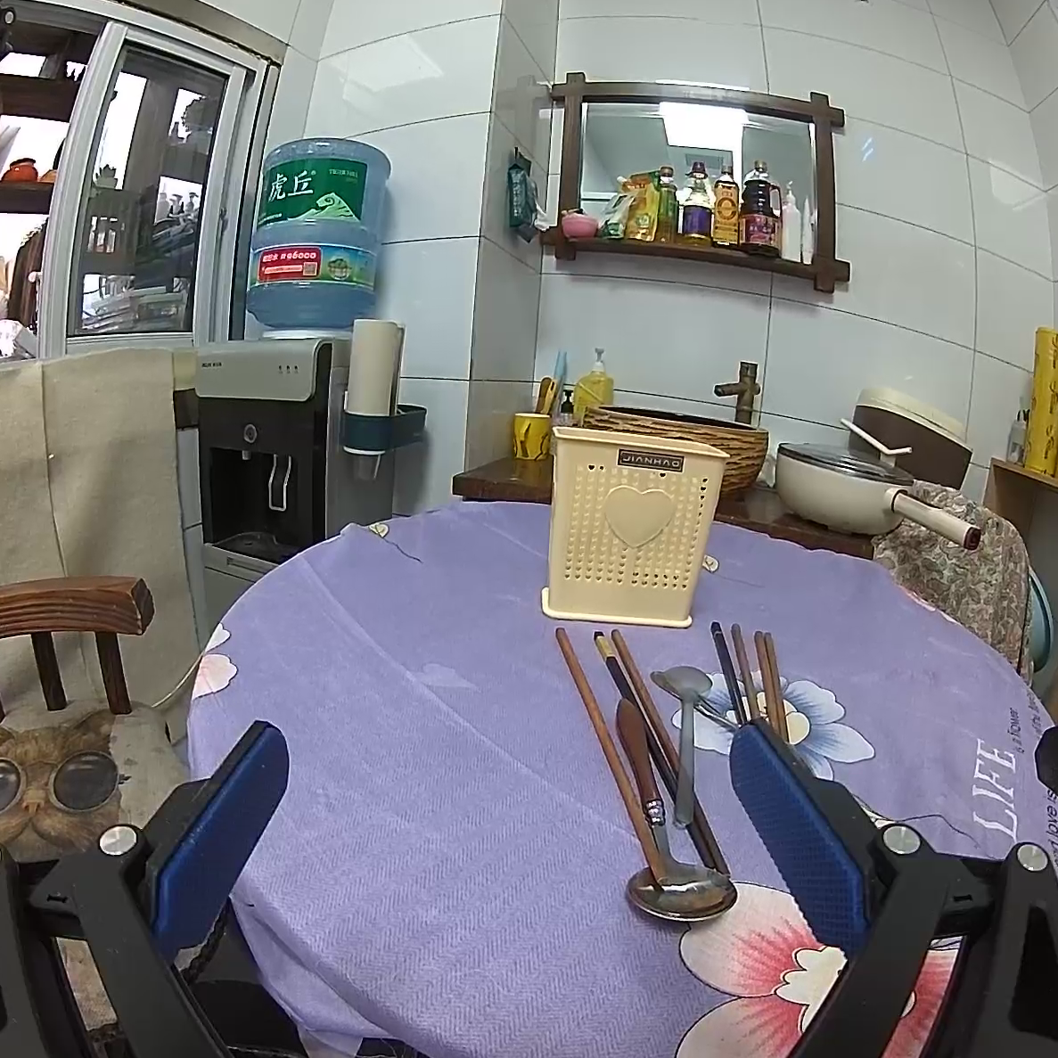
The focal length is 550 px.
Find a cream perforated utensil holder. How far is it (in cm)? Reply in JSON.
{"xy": [632, 503], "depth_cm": 42.3}
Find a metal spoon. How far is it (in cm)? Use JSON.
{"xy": [686, 684], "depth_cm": 35.8}
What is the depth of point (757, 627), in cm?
46.1
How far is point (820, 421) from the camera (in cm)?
116.1
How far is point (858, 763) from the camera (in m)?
0.28
